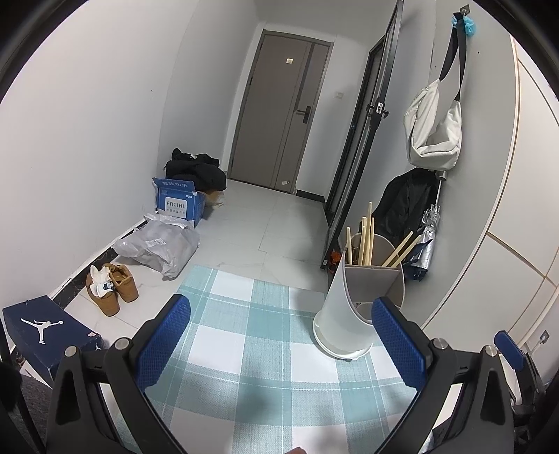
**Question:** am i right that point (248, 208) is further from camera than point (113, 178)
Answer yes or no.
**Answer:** yes

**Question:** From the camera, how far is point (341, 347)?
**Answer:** around 0.28 m

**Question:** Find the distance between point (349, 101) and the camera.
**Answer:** around 1.99 m

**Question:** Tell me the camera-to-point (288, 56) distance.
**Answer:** around 1.82 m

